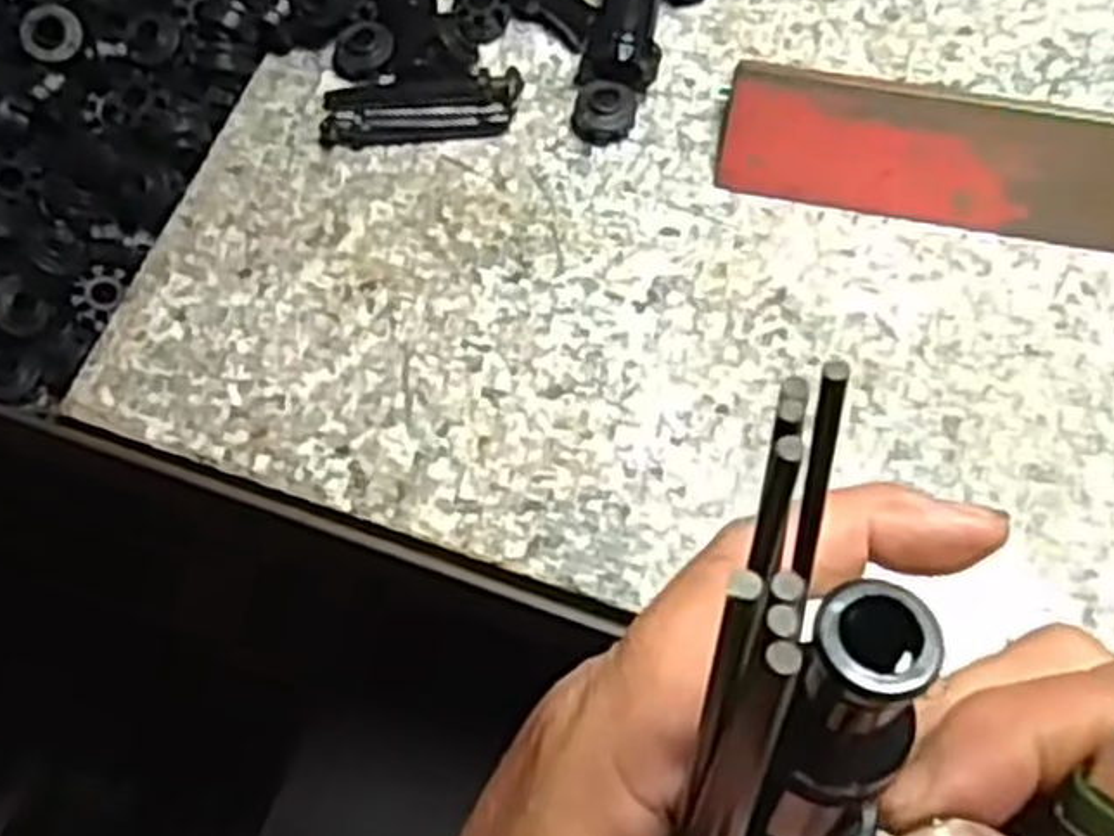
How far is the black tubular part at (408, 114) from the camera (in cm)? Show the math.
Edges: (323, 117), (517, 102)
True span ≈ 6.1 cm
Span in pixels = sqrt((517 - 323)^2 + (117 - 102)^2) = 195 px
Focal length ≈ 1250 px
Distance = focal length * true span / span in pixels = 1250 * 6.1 / 195 = 39.1 cm
